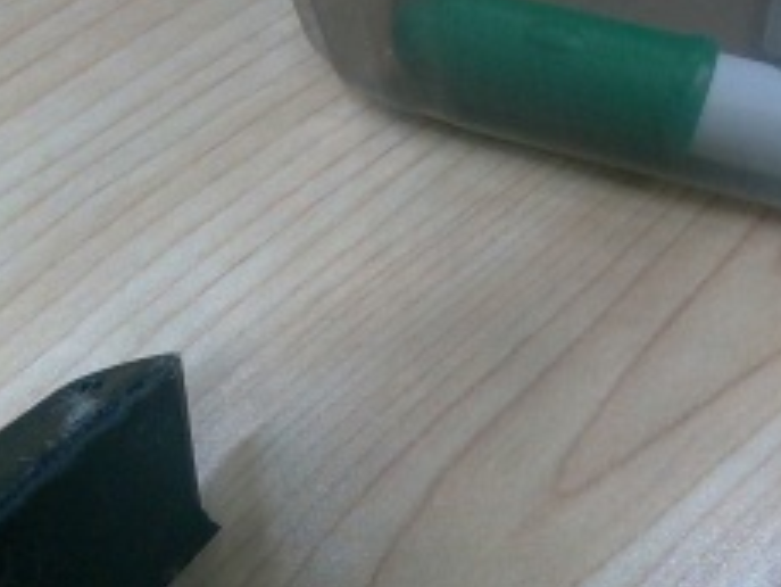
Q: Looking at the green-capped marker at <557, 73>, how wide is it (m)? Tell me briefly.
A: The real width of the green-capped marker at <557, 73> is roughly 0.018 meters.
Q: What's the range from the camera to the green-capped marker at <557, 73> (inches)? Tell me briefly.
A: In camera coordinates, the green-capped marker at <557, 73> has a depth of 4.2 inches.
